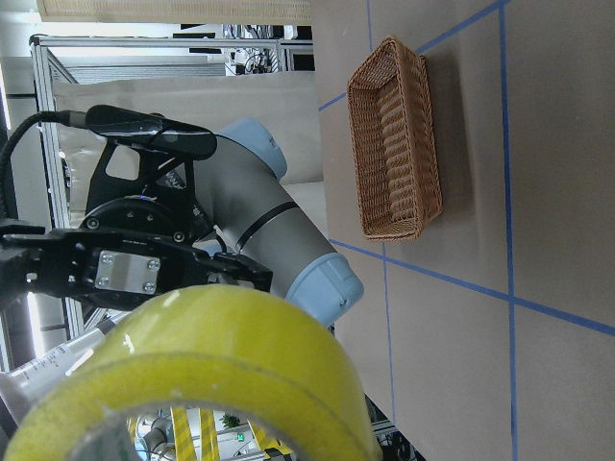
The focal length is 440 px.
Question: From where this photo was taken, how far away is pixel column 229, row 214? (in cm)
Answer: 40.5 cm.

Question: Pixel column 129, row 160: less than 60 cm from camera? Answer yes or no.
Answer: Yes.

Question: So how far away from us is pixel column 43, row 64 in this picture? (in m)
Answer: 1.622 m.

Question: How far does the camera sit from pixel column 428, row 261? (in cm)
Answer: 82.4 cm.

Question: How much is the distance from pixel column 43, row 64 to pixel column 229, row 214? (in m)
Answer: 1.624 m.

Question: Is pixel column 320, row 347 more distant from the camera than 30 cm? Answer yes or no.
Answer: No.

